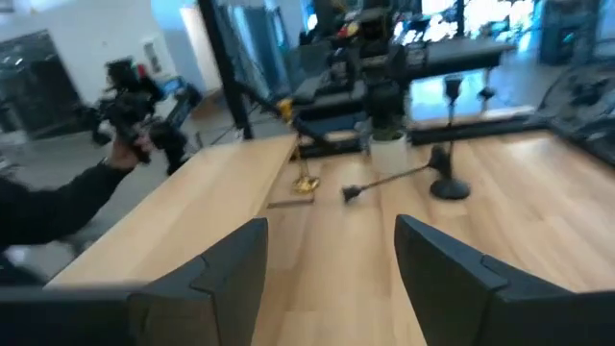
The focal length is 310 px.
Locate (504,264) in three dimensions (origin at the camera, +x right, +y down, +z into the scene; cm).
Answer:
(4.5, 2.0, 7.0)

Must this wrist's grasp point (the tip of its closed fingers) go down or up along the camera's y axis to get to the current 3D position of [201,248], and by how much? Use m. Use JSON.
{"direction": "down", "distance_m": 0.056}

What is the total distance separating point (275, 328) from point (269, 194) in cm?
16.6

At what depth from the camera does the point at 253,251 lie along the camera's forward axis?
0.082 meters

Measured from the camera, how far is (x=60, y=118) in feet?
16.035

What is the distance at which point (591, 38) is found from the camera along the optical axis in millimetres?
3519

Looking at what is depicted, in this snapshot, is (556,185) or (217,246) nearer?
(217,246)

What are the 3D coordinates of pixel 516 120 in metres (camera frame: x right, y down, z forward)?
(0.525, -0.134, 0.765)

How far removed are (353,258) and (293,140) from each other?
22.2cm

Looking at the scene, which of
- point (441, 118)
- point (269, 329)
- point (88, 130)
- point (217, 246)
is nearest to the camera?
point (217, 246)

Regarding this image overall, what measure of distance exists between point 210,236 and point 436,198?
1.359ft

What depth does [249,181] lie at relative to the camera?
1.428 ft

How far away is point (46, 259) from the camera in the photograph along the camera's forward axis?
2.653 feet

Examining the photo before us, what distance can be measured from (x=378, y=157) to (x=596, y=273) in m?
0.398

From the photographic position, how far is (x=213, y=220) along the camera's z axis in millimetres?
356

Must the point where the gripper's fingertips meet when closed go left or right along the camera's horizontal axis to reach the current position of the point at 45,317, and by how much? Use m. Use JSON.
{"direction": "left", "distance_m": 0.040}

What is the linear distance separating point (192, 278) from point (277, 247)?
0.480m

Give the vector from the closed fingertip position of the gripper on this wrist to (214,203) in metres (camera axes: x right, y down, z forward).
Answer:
(-0.125, 0.018, 0.287)

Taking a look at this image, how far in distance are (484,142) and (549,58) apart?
420.7cm

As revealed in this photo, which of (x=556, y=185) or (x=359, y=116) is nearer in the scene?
(x=556, y=185)

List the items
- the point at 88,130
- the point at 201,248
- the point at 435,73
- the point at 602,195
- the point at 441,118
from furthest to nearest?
the point at 435,73 → the point at 441,118 → the point at 88,130 → the point at 602,195 → the point at 201,248

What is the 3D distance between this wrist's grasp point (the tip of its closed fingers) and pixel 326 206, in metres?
0.511

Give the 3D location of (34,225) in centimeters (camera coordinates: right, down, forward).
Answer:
(-67.5, 12.7, 77.0)

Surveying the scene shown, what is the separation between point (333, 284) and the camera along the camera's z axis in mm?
430

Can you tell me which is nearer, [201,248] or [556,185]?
[201,248]

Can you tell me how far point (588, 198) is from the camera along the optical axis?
0.482 m

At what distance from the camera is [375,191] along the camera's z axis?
629mm
